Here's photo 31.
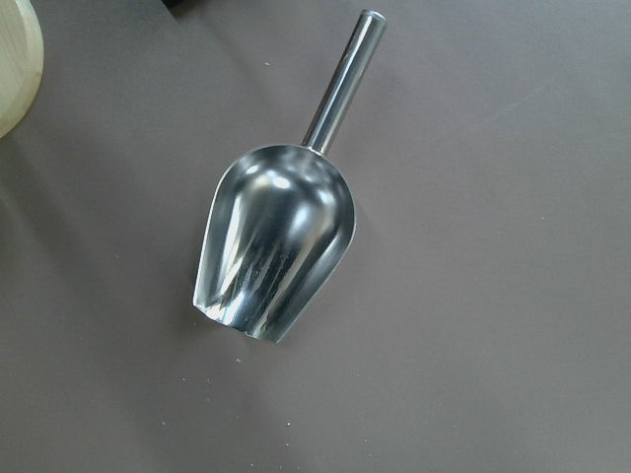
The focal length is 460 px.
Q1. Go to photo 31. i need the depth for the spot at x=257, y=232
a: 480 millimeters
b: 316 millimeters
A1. b

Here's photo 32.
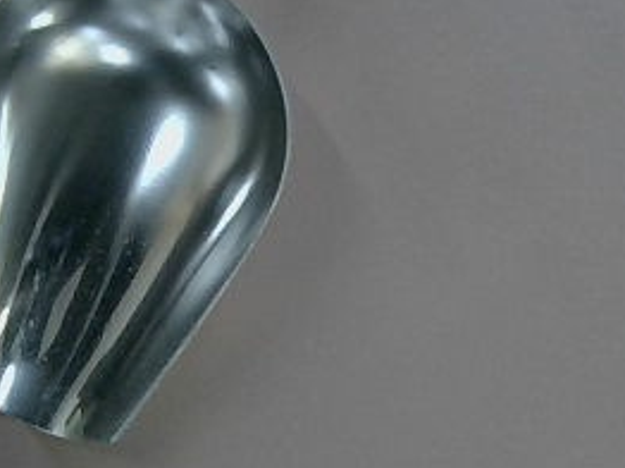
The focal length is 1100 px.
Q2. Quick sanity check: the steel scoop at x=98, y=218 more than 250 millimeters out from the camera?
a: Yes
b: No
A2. a

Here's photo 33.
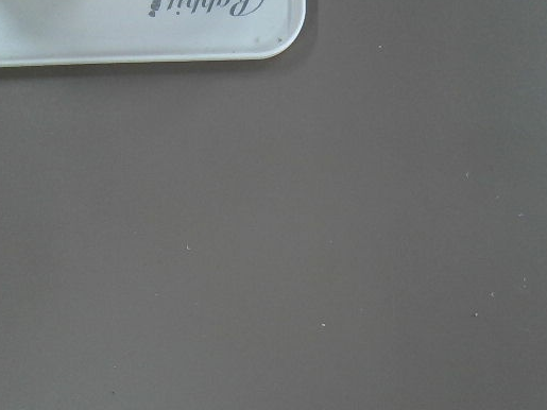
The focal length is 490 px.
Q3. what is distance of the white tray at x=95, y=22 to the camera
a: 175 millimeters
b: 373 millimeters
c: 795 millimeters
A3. b

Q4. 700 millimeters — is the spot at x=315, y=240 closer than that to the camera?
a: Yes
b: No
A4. a

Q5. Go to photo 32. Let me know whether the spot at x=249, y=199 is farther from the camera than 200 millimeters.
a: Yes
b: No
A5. a

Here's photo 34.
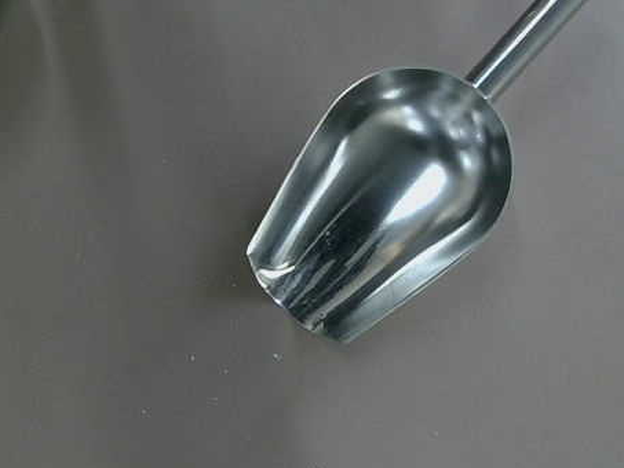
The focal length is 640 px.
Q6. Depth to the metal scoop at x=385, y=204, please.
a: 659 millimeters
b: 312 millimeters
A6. b

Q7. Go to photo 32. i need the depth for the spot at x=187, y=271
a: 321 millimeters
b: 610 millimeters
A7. a

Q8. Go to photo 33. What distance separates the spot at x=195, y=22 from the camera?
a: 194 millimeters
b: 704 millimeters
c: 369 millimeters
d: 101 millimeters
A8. c

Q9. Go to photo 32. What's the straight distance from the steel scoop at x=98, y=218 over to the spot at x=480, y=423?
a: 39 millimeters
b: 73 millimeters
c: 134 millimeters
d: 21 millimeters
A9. c

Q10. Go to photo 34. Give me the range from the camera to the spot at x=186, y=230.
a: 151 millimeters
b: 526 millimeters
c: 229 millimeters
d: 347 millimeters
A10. d

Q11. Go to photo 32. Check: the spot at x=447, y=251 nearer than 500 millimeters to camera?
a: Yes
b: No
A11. a

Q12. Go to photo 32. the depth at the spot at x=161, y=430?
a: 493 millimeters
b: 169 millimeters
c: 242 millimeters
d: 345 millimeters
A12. d

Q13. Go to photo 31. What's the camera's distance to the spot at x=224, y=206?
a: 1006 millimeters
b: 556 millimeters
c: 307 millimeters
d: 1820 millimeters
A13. c

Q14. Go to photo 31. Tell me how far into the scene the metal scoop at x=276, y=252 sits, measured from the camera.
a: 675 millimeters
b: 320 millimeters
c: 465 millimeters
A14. b

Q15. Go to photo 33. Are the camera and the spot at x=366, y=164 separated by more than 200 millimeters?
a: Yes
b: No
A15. a

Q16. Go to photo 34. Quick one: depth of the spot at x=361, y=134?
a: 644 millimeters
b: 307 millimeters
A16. b

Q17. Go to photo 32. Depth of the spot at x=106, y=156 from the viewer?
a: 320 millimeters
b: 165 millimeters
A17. a

